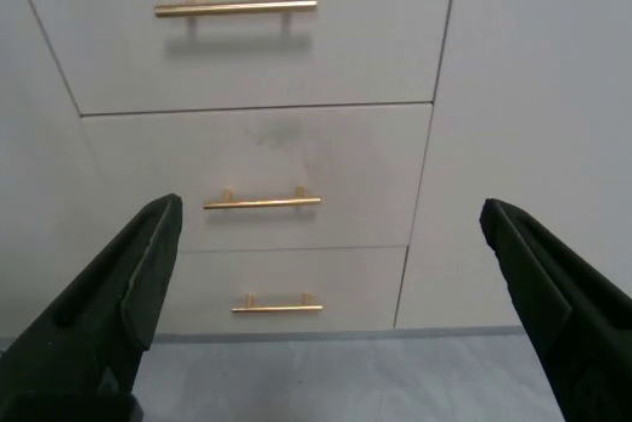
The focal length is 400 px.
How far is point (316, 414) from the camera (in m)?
0.708
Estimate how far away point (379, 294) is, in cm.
70.9
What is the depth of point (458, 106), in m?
0.464
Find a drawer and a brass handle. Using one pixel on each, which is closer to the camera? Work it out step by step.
Drawer: pixel (351, 52), depth ≈ 42.0 cm
Brass handle: pixel (309, 308), depth ≈ 69.6 cm
Comparison: 42.0 < 69.6
Closer to the camera: drawer
